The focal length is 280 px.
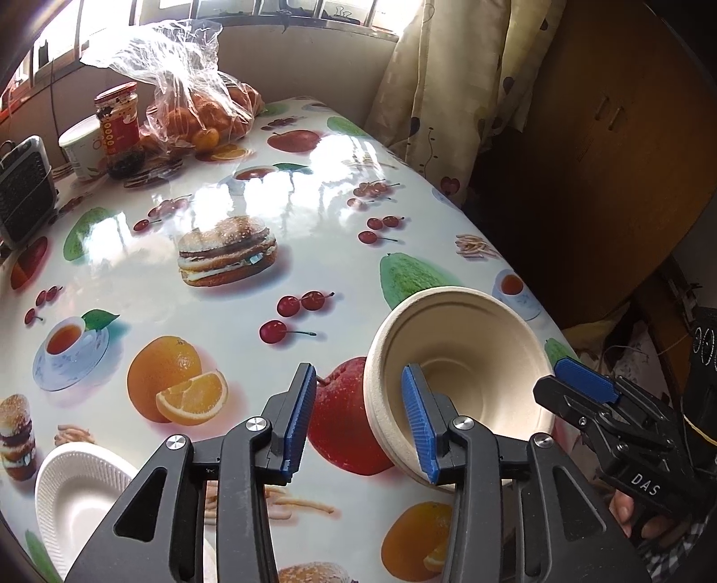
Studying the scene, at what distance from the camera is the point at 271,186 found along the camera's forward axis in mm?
295

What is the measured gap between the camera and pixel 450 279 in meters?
0.270

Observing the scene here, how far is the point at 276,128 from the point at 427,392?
0.479 meters

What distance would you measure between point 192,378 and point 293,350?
78 millimetres

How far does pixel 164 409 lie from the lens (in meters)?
0.144

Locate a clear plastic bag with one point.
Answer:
(189, 89)

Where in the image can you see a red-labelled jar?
(116, 120)

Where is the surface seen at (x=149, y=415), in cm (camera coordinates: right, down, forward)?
(-14.2, 7.8, 13.7)

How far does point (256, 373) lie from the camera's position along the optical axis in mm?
178

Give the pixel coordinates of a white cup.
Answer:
[82, 148]

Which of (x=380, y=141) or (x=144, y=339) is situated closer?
(x=144, y=339)

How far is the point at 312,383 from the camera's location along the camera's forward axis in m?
0.114

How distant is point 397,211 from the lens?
312 mm

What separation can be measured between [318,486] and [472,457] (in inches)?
4.92

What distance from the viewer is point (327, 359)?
0.646ft

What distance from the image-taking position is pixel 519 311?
0.869 ft

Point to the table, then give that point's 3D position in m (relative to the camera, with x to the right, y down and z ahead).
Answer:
[314, 189], at (-0.050, -0.134, 0.308)

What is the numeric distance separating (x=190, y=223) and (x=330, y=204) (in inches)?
6.16

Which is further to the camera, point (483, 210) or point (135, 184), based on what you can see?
point (483, 210)

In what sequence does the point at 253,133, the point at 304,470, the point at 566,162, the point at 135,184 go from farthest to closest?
1. the point at 566,162
2. the point at 253,133
3. the point at 135,184
4. the point at 304,470

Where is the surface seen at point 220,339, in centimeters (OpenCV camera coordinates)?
(-10.0, 2.8, 18.4)
